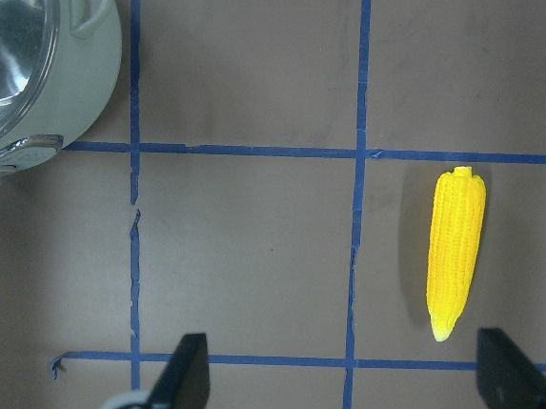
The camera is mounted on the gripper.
Is the gripper opening of 1 in too narrow to fit around the corn?
(A) Yes
(B) No
A

Which horizontal direction must the corn itself travel to be centred in the picture?
(A) right
(B) left
B

